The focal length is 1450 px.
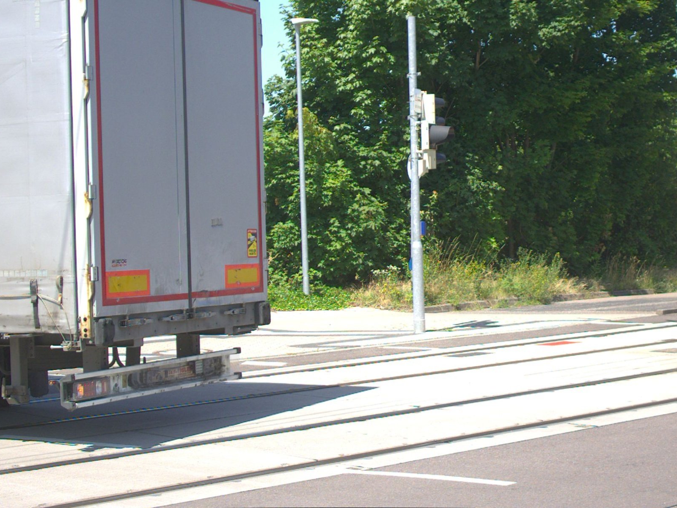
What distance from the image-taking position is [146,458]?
1068 cm

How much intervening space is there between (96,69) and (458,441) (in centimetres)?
389

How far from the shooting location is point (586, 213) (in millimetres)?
32483

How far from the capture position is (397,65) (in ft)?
92.6

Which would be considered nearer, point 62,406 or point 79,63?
point 79,63

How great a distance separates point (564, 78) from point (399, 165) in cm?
792

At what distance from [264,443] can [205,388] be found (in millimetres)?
813

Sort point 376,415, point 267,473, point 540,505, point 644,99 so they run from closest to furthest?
point 540,505, point 267,473, point 376,415, point 644,99

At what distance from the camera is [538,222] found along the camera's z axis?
3140 centimetres

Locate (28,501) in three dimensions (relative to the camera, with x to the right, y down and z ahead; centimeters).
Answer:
(-196, 155, 914)

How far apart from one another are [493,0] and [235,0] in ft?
57.1

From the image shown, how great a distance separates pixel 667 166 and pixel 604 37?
4.63m

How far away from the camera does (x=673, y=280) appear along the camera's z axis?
32.4 meters

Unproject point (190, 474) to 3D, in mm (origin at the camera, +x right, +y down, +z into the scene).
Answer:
(-1030, 1518, 10073)

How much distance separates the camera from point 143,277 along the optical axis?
10.6 metres

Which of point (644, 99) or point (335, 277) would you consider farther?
point (644, 99)

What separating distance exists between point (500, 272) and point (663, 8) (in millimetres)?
6630

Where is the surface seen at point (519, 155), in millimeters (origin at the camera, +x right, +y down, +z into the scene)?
(3812, -2048, 30498)

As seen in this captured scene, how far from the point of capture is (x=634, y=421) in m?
12.0

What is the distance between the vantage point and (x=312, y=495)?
29.7 ft

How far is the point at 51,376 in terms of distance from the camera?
450 inches

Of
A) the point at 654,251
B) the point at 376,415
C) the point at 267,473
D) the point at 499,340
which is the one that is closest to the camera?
the point at 267,473
